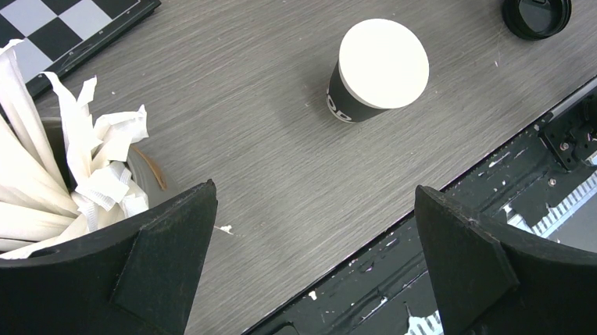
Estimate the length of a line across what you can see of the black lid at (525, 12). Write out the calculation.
Physical size ≈ 9.6 cm
Endpoints: (502, 8), (568, 20)
Size in pixels = sqrt((568 - 502)^2 + (20 - 8)^2) = 67 px
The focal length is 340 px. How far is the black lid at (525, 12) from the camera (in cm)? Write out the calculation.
Depth = focal length * physical size / size in pixels = 340 * 9.6 / 67 = 48.7 cm
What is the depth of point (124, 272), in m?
0.08
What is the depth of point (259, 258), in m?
0.36
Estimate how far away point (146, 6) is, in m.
0.36
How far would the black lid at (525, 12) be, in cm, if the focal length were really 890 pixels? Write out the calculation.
Depth = focal length * physical size / size in pixels = 890 * 9.6 / 67 = 127.5 cm
